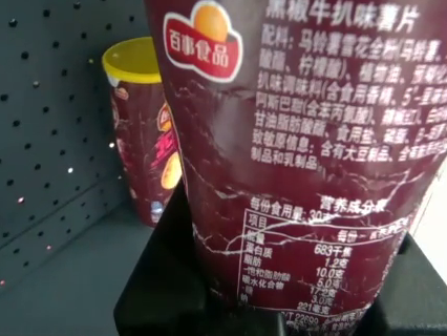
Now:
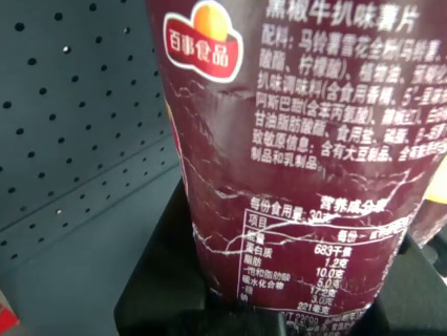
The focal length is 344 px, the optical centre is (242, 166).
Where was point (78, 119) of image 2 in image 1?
[52, 145]
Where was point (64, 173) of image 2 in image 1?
[44, 197]
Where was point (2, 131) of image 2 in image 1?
out of view
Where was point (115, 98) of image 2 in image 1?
[86, 125]
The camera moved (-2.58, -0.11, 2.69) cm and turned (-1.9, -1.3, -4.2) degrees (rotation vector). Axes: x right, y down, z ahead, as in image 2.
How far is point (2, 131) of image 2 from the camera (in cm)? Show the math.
Match in image 1: out of view, so can't triangulate
Depth ≈ 23.0 cm
